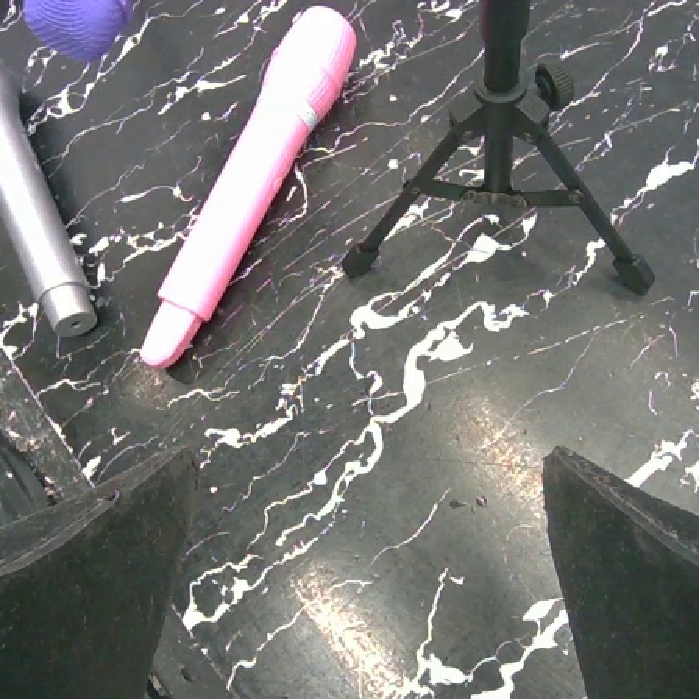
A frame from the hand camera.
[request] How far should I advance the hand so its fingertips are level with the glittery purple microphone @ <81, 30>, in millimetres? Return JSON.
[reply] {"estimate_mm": 257}
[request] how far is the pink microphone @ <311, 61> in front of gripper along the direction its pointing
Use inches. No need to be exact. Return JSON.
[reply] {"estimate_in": 11}
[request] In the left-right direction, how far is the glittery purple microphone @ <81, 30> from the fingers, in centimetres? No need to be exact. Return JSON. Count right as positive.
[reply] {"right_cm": -15}
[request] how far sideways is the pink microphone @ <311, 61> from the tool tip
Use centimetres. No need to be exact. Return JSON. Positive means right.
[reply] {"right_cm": -3}
